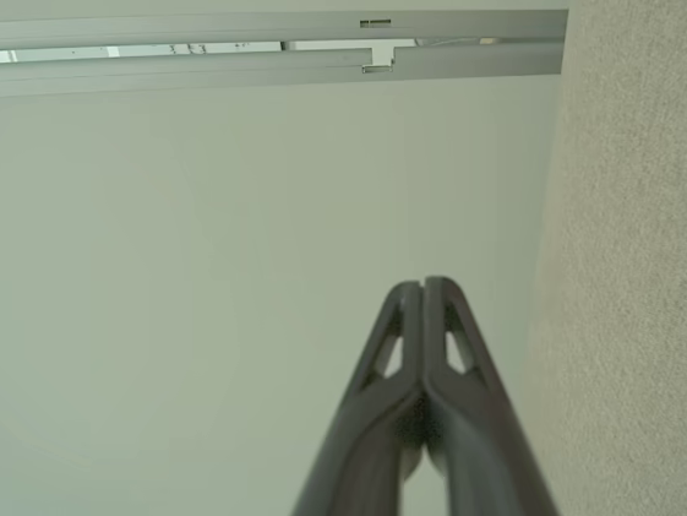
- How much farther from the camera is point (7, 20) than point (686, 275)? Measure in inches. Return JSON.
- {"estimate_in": 18.1}
